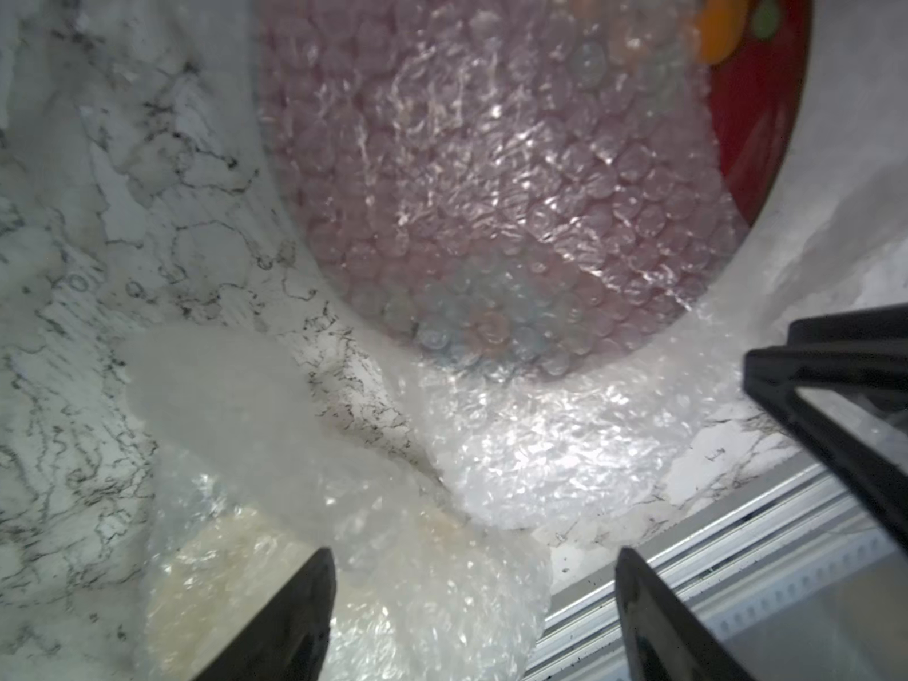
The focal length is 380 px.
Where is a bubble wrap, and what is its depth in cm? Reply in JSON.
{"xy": [495, 149], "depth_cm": 12.6}
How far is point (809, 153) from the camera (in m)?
0.146
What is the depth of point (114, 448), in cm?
14.6
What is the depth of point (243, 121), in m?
0.112
